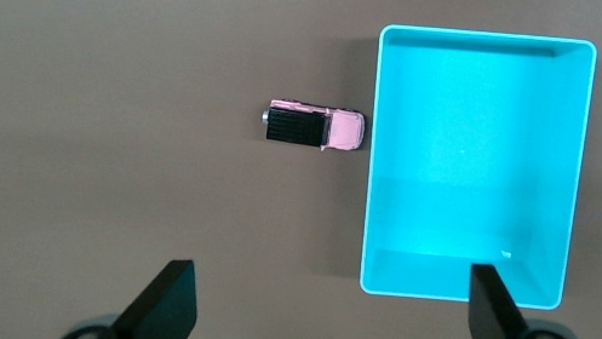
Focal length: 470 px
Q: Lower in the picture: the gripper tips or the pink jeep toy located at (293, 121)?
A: The gripper tips.
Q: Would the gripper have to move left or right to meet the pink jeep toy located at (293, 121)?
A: Left.
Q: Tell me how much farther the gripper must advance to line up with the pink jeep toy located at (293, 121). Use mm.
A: 434 mm.
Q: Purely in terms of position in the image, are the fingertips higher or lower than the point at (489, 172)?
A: Lower.
